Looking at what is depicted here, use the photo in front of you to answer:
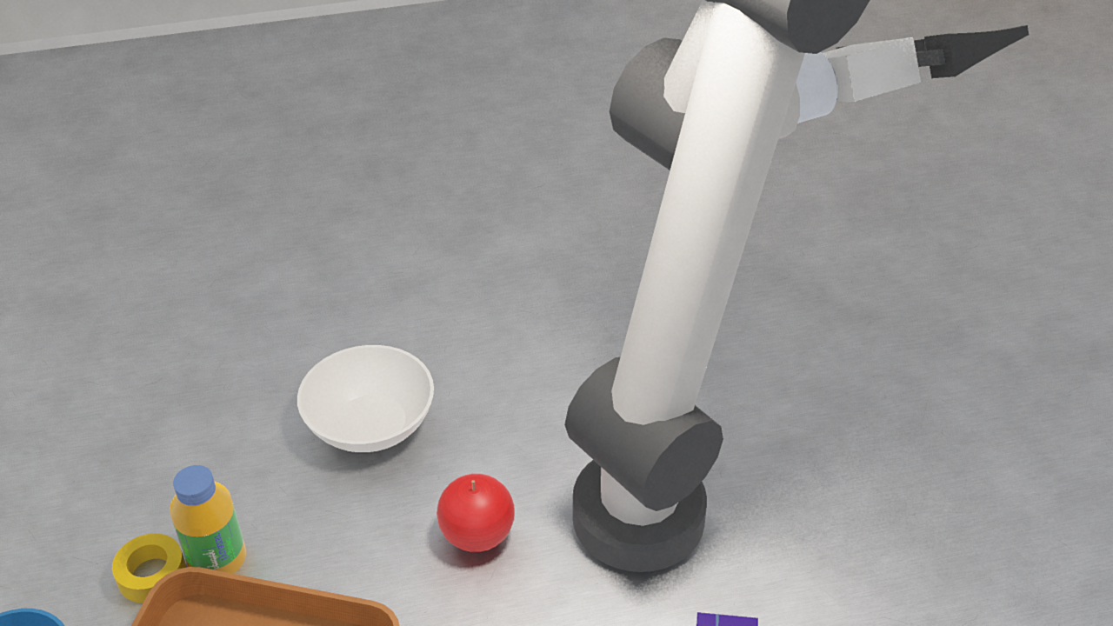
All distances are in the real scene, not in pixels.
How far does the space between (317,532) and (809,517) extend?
41.4 cm

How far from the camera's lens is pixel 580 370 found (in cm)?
122.1

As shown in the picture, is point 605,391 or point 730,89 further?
point 605,391

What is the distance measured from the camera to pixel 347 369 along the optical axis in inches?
46.85

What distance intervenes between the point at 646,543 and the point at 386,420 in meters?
0.280

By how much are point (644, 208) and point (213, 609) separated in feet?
2.064

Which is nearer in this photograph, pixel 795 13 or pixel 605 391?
pixel 795 13

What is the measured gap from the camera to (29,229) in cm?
138.1

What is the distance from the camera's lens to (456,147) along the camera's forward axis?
58.44 inches

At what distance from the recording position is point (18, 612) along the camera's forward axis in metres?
0.929

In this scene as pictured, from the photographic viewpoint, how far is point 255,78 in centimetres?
159.3

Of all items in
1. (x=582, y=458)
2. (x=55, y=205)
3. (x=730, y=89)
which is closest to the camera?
(x=730, y=89)

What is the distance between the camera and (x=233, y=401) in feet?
3.923

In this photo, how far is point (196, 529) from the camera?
1.003 meters

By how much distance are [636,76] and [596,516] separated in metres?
0.357

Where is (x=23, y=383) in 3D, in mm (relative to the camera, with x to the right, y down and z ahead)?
(-500, 67, 1214)

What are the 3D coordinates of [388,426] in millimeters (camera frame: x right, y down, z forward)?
(-152, 102, 1166)
